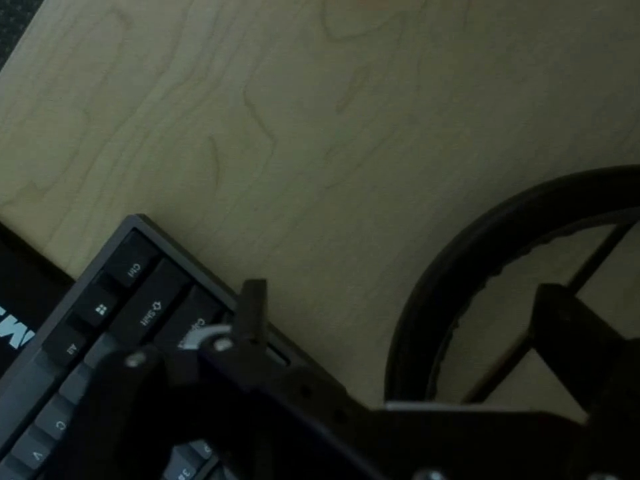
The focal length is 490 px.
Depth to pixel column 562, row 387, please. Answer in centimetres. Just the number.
25.2
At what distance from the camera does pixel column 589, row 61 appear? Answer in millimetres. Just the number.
233
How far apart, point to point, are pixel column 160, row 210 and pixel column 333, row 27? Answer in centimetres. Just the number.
12.3
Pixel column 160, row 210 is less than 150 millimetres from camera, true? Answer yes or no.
No.
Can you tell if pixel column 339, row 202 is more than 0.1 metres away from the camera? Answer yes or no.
Yes.
